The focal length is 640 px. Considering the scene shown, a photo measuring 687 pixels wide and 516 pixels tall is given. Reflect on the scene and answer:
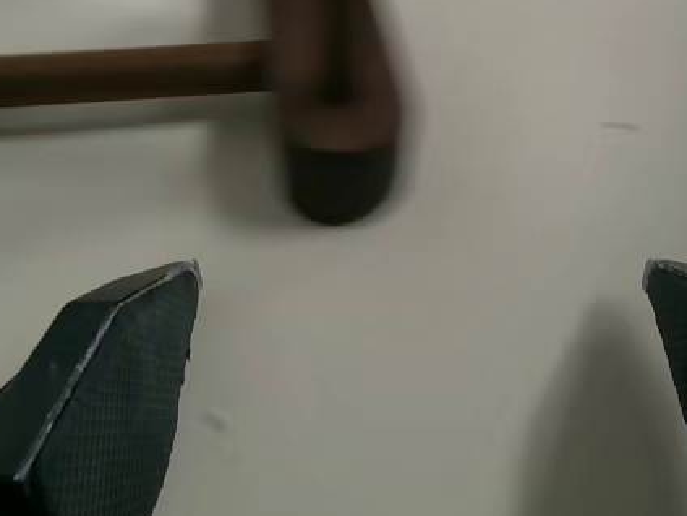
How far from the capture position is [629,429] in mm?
100

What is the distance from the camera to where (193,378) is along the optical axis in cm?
10.0

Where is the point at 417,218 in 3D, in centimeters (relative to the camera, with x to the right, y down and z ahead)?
(1.4, -0.7, 11.9)

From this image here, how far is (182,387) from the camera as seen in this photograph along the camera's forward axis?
3.88 inches

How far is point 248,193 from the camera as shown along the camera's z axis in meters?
0.12

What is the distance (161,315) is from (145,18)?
0.10 meters

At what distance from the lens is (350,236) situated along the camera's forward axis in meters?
0.12

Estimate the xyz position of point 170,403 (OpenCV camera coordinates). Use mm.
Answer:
(-24, 20, 90)

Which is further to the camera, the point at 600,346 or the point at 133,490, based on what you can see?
the point at 600,346

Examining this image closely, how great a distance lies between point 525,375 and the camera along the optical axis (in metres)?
0.10

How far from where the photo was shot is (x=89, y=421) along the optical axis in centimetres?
6.7

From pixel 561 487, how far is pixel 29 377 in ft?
0.24

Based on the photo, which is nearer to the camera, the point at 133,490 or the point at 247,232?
the point at 133,490

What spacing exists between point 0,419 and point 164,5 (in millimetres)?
125

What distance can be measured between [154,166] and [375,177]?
0.04 meters

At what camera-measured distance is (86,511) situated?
0.216 ft

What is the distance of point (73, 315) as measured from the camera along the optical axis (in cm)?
7.3

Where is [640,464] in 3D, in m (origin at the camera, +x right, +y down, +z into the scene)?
(0.045, 0.031, 0.096)

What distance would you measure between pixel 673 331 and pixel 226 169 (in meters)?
0.08
